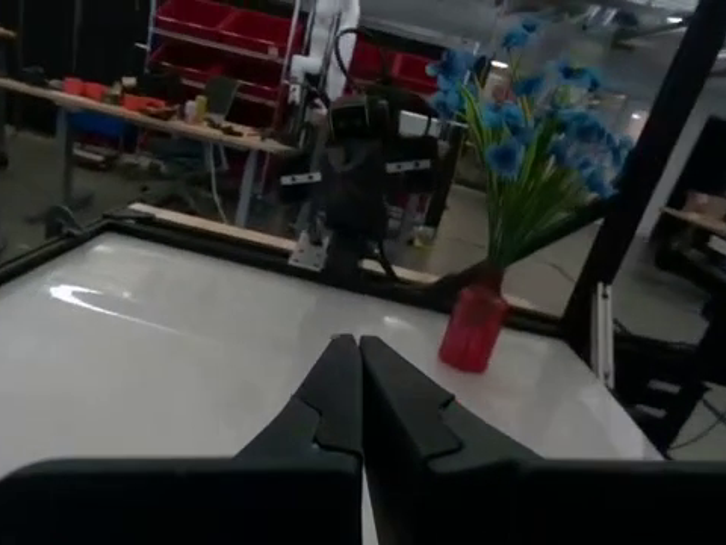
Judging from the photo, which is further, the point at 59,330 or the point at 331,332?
the point at 331,332

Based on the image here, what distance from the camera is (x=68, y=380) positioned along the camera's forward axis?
0.394 meters

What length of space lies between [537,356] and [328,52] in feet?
7.756

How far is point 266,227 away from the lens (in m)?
3.642

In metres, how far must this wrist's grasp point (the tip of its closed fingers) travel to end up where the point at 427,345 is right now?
0.541

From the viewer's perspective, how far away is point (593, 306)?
0.747 m

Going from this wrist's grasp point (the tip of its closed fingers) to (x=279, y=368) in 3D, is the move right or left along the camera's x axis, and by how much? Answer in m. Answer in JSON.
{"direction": "left", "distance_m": 0.088}

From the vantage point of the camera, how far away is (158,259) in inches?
26.68

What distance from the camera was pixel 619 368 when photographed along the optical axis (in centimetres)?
78.0

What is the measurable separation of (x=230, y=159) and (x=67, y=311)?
3.227 metres

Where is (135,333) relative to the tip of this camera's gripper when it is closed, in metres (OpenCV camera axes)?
(-0.236, 0.043, 0.376)

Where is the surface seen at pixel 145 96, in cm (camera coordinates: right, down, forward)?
(-145.4, -117.9, 315.2)

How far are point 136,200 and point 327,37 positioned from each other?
2.070 m

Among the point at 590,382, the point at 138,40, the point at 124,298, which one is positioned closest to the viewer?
the point at 124,298

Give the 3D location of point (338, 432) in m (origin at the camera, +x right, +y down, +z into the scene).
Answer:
(-0.003, 0.021, 0.064)

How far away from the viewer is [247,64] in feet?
13.561

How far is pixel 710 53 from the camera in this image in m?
0.635

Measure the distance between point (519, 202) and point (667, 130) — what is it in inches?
11.42

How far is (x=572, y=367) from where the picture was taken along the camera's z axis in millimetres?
697

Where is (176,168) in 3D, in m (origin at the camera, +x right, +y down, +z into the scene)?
(-1.492, -0.826, 3.782)

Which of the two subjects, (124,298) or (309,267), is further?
(309,267)

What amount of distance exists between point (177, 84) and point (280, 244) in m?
3.020

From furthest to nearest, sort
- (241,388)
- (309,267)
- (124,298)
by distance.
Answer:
(309,267), (124,298), (241,388)

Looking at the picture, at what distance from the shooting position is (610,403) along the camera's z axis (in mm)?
622

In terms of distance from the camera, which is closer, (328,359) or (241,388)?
(328,359)

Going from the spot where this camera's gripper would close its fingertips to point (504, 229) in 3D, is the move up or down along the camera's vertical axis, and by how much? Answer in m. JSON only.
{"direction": "up", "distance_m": 0.067}

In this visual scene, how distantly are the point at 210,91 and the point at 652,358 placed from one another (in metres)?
3.412
